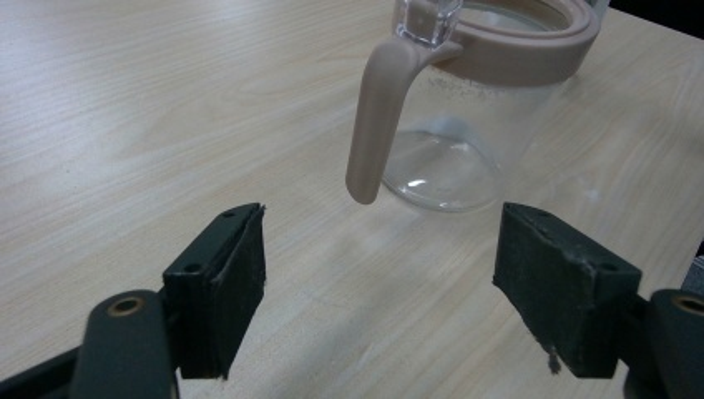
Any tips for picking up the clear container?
Grip the handle gently, keep it upright
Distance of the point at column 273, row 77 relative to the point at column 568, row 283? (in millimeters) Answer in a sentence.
It's about 241 millimetres.
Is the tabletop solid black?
No, it's light wood-grain
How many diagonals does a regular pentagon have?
A regular pentagon has five diagonals.
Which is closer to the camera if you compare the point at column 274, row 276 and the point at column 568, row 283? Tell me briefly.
The point at column 568, row 283, I think.
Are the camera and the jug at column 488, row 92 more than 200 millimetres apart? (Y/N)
N
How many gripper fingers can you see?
Two
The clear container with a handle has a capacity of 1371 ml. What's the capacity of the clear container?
Its capacity is 1371 ml.
